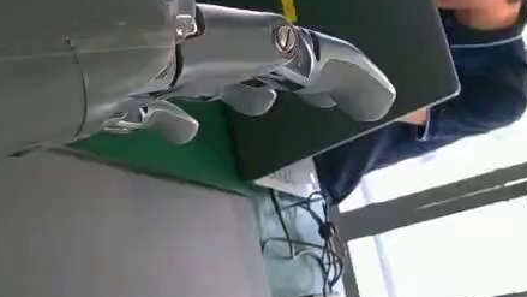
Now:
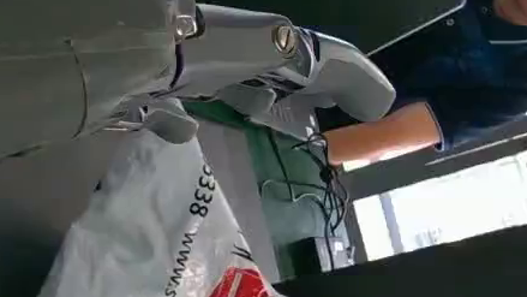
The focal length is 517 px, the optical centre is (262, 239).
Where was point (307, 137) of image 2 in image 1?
[308, 195]
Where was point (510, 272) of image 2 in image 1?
out of view
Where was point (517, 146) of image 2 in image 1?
[509, 192]
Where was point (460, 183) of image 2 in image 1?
[453, 227]
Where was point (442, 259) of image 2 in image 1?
out of view
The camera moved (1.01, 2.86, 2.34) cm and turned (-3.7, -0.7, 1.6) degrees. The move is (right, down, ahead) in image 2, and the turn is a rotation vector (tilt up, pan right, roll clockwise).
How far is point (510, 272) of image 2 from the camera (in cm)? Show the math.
Match in image 1: out of view, so can't triangulate
Estimated depth ≈ 36.6 cm
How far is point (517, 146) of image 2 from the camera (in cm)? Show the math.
Match in image 1: (509, 192)
Lens distortion: small
Corrected for the turn = (509, 192) rotated by (3.7, 0.7, -1.6) degrees = (517, 151)
Shift in y = 151 - 146 = 5 px, too small to triangulate
Estimated depth ≈ 320.3 cm
